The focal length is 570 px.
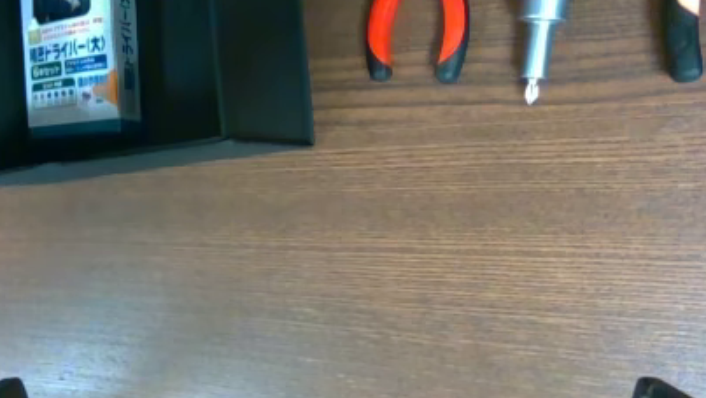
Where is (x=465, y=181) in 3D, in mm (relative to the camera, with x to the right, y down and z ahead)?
(56, -9, 287)

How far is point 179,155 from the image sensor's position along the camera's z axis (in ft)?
0.923

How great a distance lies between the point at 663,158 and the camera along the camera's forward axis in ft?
0.838

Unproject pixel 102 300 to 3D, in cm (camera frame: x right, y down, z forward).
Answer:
(-16.8, 6.8, 37.5)

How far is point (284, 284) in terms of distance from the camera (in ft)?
1.069

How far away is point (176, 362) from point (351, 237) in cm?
14.5

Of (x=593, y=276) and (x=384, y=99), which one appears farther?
(x=384, y=99)

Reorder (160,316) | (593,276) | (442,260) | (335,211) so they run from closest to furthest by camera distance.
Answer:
1. (593,276)
2. (442,260)
3. (335,211)
4. (160,316)

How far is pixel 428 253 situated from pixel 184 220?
0.153 m

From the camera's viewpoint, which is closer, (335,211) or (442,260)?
(442,260)

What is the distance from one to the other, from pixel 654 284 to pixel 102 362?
335mm

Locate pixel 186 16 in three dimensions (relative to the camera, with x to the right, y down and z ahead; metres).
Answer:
(-0.101, -0.110, 0.341)

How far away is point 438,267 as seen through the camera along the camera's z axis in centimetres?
29.4

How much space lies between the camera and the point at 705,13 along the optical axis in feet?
0.812

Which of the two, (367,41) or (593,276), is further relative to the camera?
(367,41)

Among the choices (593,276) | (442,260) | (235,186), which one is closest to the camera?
(593,276)

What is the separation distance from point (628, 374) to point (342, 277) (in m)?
0.146

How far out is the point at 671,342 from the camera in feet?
0.844

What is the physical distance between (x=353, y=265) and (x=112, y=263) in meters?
0.170

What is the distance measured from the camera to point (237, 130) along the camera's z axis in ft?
0.814

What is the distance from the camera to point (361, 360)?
12.23 inches

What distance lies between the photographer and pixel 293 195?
12.65 inches

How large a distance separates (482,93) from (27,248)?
0.331m
